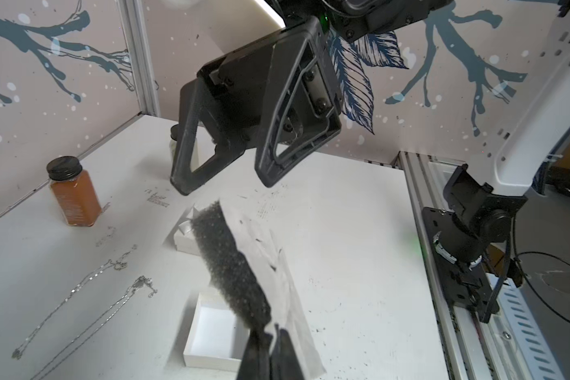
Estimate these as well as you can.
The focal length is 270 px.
What's the real length of the orange spice jar, longest dimension? Round it. -> Roughly 4 inches
Which is nearer to the camera, would you say: the box seen at (218,335) or the orange spice jar? -> The box
